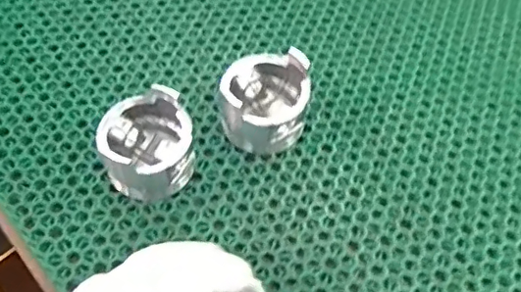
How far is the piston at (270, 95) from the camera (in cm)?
40.8
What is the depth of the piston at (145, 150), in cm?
38.8
